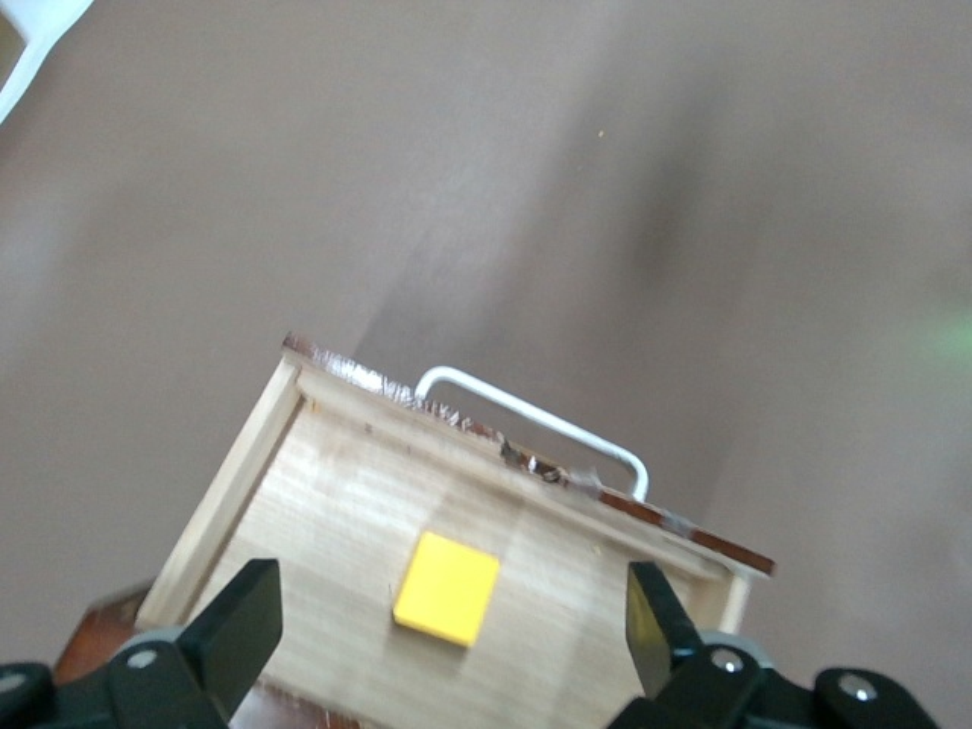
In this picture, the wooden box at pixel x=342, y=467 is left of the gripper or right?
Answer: left
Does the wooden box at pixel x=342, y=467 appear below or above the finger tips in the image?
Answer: above
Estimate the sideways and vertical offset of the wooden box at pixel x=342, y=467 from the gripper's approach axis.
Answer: left 8.9 centimetres, then down 2.2 centimetres
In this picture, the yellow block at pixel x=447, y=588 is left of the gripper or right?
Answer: left
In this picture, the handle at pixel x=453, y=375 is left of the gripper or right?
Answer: left
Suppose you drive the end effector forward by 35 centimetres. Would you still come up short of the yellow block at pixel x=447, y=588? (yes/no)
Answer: no
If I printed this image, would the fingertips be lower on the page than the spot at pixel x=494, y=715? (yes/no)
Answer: no
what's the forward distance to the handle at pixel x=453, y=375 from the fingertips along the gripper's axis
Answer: roughly 37.3 centimetres
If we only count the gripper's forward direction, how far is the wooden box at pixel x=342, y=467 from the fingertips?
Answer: roughly 22.8 centimetres
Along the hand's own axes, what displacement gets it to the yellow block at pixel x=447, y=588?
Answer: left 1.5 centimetres, then down 7.8 centimetres, then forward 16.8 centimetres
